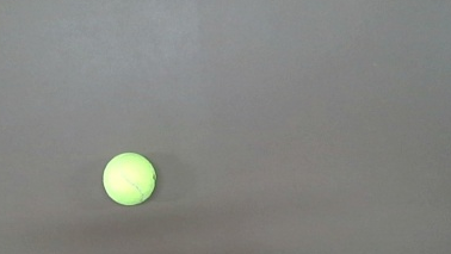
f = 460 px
Query: How broad is the tennis ball?
Result: Roughly 6.4 centimeters.
